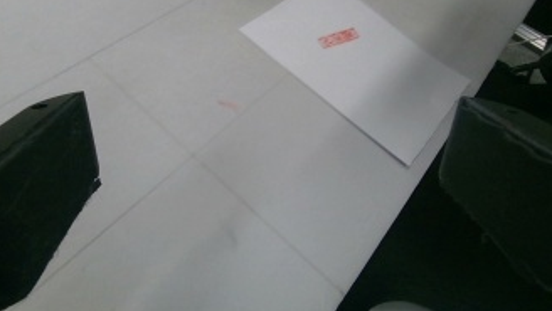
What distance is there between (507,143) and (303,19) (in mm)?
233

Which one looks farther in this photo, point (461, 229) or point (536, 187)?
point (461, 229)

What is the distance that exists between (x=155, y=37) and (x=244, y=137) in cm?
9.2

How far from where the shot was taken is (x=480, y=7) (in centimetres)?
35.1

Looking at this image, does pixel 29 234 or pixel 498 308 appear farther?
pixel 498 308

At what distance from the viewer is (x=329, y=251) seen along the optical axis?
19.8 cm

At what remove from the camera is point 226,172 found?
7.99 inches

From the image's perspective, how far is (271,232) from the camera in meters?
0.194

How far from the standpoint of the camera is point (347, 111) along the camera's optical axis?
0.809ft

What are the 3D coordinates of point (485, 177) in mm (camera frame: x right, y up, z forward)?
(41, -4, 76)

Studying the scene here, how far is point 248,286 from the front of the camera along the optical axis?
17.8 cm

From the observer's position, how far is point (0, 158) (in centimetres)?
5.8

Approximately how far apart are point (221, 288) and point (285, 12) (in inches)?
8.04

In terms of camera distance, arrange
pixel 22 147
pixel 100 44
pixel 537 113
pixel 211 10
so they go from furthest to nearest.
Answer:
pixel 537 113 → pixel 211 10 → pixel 100 44 → pixel 22 147

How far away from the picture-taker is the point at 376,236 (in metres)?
0.210

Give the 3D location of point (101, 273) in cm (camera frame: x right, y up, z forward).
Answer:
(-8.0, -5.4, 16.1)

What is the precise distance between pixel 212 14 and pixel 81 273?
189 millimetres

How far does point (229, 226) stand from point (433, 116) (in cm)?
16.6

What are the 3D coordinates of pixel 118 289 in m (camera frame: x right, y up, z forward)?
(-0.071, -0.061, 0.160)

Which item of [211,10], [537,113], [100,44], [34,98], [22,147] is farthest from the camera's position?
[537,113]

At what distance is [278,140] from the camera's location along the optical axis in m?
0.222

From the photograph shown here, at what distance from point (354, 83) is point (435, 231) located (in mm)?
109

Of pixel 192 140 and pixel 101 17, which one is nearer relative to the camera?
pixel 192 140
